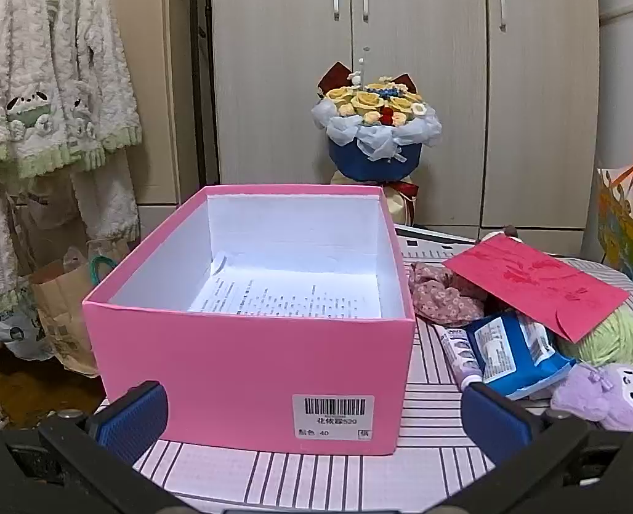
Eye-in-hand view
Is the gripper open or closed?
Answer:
Open
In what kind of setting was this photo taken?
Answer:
Indoors, in a room with cabinets
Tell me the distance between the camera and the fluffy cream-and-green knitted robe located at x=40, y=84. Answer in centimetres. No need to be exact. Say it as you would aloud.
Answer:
eighty-six centimetres
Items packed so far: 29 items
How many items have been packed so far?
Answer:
29 items
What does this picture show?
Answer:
An open pink box sits on a striped table cover in front of a gripper, with a bouquet behind it and a red envelope, a blue packet and other small items to its right.
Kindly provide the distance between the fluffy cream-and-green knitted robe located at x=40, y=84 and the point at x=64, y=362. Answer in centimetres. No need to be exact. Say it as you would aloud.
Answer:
seventy-five centimetres
